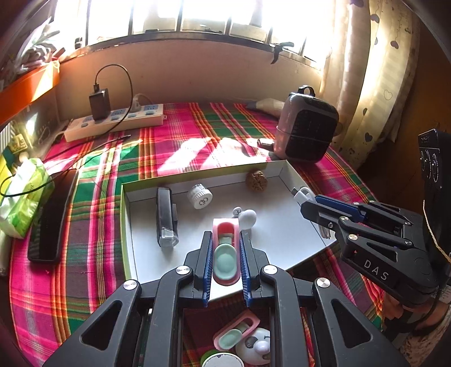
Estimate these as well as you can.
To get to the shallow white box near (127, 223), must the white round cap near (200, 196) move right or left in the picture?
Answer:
left
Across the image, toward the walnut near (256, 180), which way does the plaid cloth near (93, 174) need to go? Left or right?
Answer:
right
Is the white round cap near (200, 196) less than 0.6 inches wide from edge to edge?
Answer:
nope
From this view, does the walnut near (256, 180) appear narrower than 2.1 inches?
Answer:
yep
